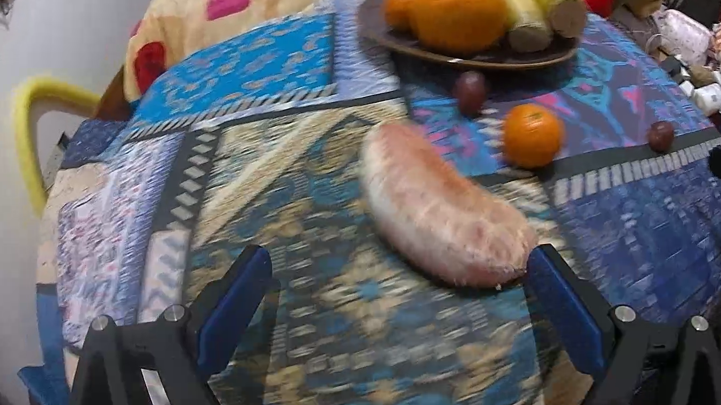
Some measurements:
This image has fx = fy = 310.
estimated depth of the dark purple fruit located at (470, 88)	17 cm
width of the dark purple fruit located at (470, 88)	2 cm
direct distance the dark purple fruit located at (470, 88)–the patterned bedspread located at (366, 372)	15 cm
